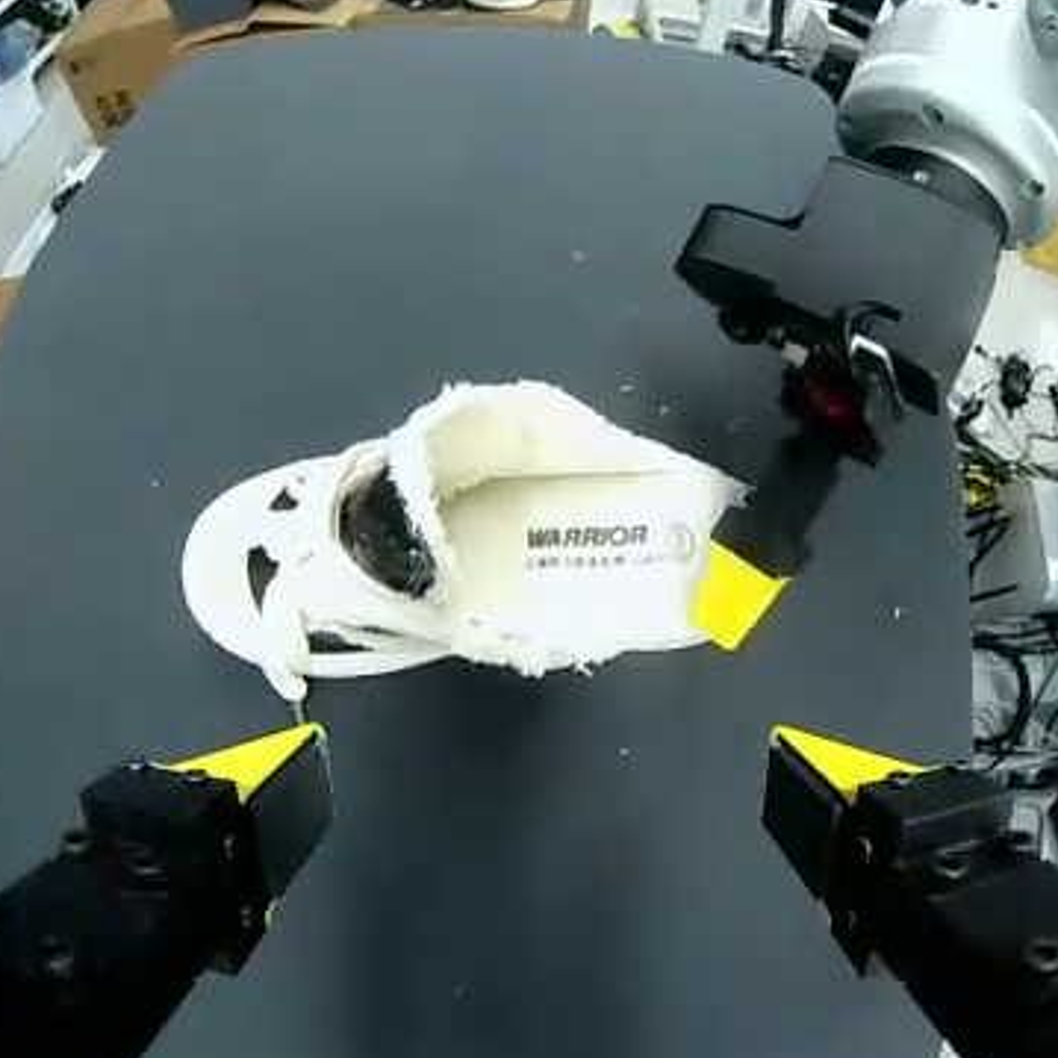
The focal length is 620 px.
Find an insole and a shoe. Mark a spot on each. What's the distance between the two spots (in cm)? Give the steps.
Insole: at (576, 561), depth ≈ 25.7 cm
Shoe: at (508, 531), depth ≈ 26.1 cm
Offset across the image ≈ 3.1 cm
Depth offset = 26.1 - 25.7 = 0.4 cm
Straight-line distance = √(offset across the image² + depth offset²) = √(3.1² + 0.4²) = 3.1 cm
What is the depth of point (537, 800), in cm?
25.7
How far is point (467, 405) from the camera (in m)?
0.182
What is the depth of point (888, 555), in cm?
30.5
